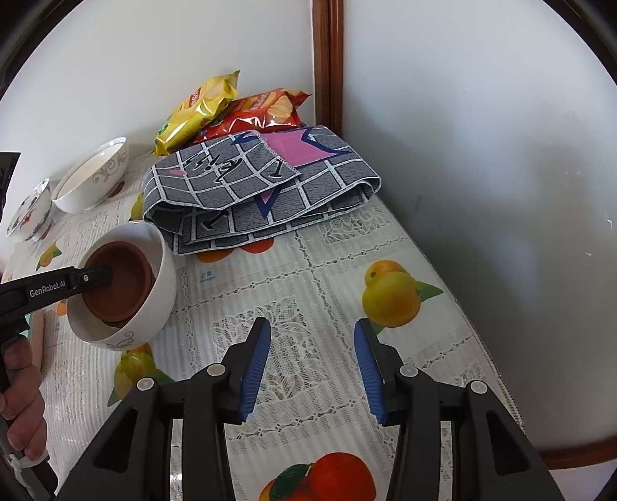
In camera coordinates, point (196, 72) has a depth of 37 centimeters.
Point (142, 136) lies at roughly 42 centimeters from the camera.
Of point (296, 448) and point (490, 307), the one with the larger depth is point (490, 307).
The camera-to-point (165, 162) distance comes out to 28 centimeters.
